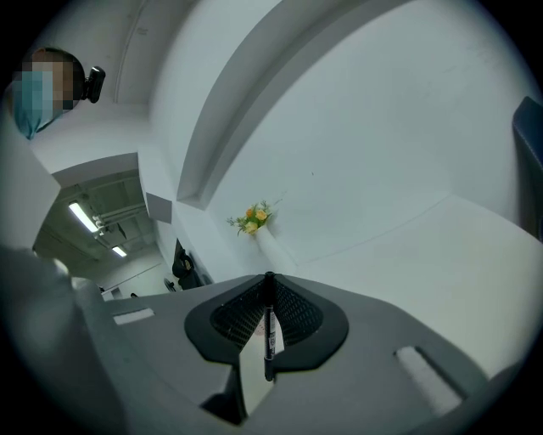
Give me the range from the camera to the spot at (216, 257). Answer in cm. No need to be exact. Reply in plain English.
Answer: The z-distance from the camera to the spot at (216, 257) is 79 cm.
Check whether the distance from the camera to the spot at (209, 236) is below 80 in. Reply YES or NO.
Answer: YES.
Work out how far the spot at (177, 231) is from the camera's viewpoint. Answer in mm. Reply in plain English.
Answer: The spot at (177, 231) is at a depth of 900 mm.
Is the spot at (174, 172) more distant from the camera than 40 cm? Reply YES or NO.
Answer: YES.
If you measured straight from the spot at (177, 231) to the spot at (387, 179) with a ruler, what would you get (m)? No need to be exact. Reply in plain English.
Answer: The actual distance between the spot at (177, 231) and the spot at (387, 179) is close to 1.27 m.
